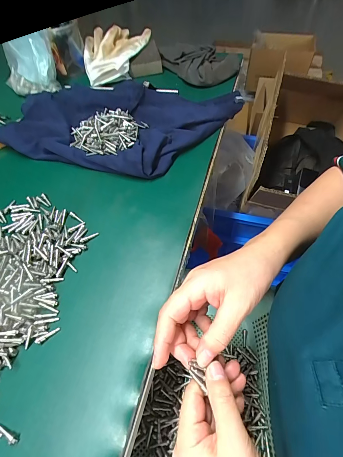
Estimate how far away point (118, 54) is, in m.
0.550
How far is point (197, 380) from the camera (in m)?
0.219
